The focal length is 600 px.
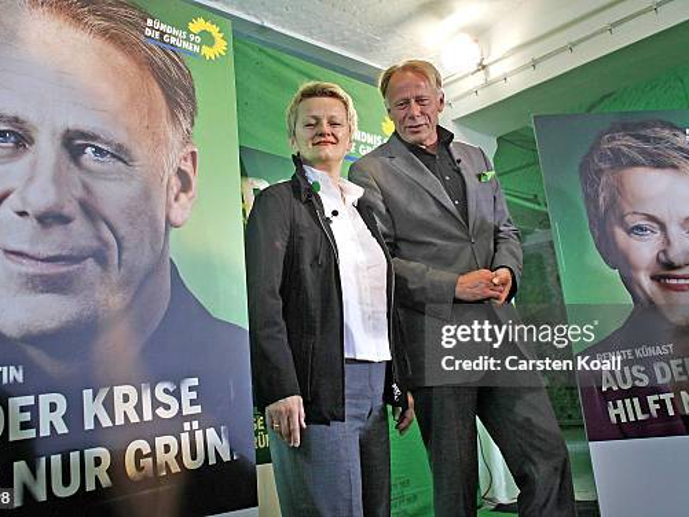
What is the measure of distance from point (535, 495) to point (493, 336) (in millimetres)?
527

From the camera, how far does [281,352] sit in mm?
1868

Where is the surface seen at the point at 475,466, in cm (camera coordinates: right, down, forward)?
(42, 67, 194)

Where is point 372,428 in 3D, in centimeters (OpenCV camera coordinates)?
(9, 54, 193)

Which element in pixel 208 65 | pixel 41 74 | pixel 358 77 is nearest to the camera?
pixel 41 74

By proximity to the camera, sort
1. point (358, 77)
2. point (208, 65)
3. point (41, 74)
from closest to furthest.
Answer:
point (41, 74), point (208, 65), point (358, 77)

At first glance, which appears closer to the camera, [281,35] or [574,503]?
[574,503]

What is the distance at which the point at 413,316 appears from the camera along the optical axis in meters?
2.06

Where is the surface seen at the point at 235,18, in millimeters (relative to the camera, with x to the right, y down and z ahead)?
(-430, -950, 2394)

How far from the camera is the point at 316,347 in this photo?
1.87 m

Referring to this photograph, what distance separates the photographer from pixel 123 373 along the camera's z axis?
1706mm

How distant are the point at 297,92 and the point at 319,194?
43 centimetres

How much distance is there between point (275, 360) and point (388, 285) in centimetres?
46

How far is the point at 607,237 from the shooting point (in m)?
2.26

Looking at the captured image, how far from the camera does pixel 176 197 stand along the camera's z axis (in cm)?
190

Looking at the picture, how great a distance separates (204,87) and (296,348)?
36.4 inches

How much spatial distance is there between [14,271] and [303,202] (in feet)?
2.84

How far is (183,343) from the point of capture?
1.83m

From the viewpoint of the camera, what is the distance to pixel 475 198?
2155mm

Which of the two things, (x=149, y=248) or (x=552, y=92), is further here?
(x=552, y=92)

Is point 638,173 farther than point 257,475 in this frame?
Yes

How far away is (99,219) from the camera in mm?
1740

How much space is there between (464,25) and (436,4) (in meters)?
0.17
